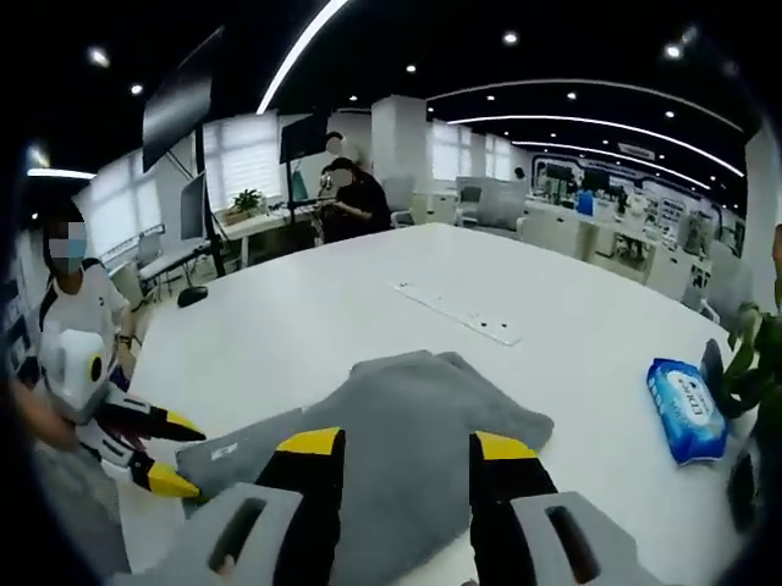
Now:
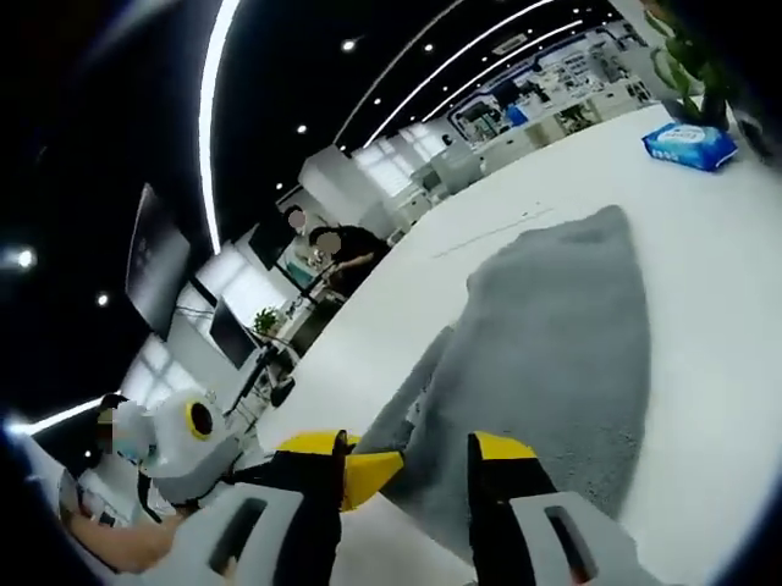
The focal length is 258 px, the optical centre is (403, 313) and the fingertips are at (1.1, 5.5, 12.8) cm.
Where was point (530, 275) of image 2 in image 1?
[395, 417]
